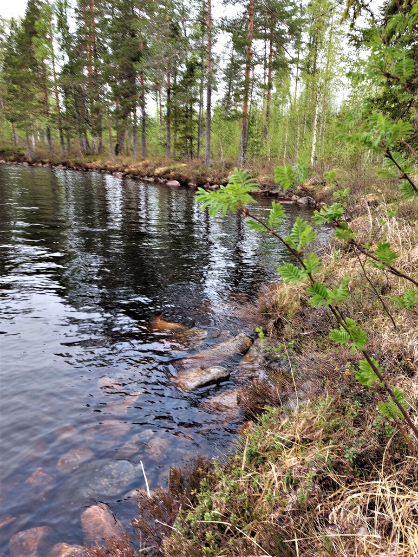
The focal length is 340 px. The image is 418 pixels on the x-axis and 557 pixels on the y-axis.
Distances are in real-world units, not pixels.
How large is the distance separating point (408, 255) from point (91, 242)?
8.48m

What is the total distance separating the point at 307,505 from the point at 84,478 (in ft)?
6.62

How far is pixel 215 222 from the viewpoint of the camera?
1498cm

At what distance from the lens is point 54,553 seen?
248 cm

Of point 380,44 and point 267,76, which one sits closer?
point 380,44

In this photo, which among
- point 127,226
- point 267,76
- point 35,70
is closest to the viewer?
point 127,226

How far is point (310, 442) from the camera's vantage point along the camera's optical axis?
2564 millimetres

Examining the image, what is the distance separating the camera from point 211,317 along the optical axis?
625 cm

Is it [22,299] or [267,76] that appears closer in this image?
[22,299]

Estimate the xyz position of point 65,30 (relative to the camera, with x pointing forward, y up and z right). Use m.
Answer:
(39.69, 28.58, -16.53)

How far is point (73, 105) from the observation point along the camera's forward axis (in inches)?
1822

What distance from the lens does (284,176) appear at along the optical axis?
1.40m

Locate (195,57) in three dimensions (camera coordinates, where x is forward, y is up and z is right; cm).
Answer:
(2903, 1864, -112)

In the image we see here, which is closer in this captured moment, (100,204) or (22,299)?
(22,299)

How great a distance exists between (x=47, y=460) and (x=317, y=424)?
248 cm

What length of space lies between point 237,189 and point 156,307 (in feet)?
18.0

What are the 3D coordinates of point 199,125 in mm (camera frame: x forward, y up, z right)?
(35531, 15805, -1031)

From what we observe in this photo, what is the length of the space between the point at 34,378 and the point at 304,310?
3.84 metres

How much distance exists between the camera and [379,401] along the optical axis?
2410mm

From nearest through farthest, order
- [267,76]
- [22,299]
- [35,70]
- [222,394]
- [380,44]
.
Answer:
1. [380,44]
2. [222,394]
3. [22,299]
4. [267,76]
5. [35,70]

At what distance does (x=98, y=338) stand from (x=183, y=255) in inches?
190

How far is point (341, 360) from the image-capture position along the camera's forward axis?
3.41 m

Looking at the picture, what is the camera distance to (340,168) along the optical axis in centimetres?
1588
